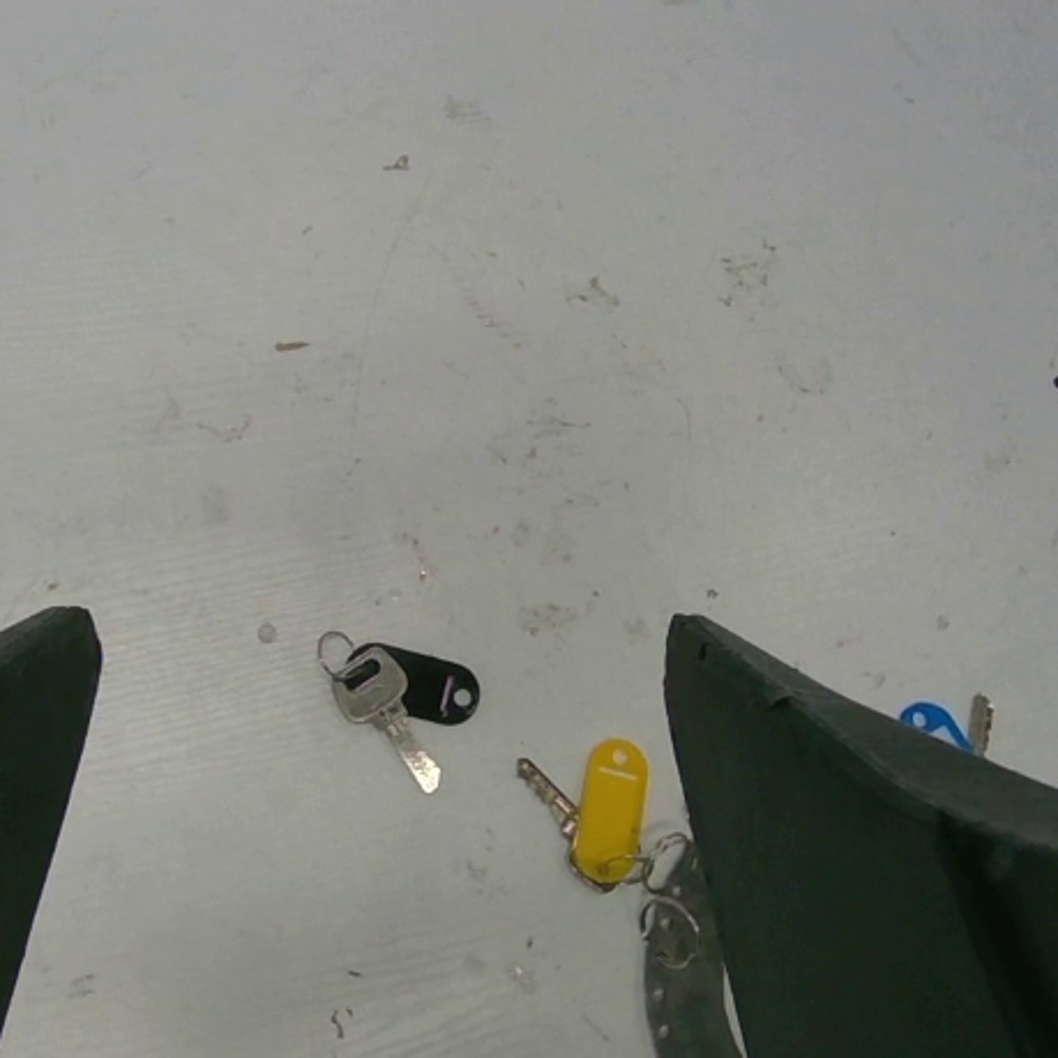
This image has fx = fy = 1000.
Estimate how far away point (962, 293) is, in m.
0.43
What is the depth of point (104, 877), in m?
0.33
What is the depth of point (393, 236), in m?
0.40
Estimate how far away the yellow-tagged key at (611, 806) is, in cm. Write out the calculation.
Actual span: about 5.0 cm
Edge pixels: (600, 884), (621, 740)
Span in the image = sqrt((621 - 600)^2 + (884 - 740)^2) = 146 px
Depth = focal length * actual span / span in the image = 1000 * 5.0 / 146 = 34.2 cm
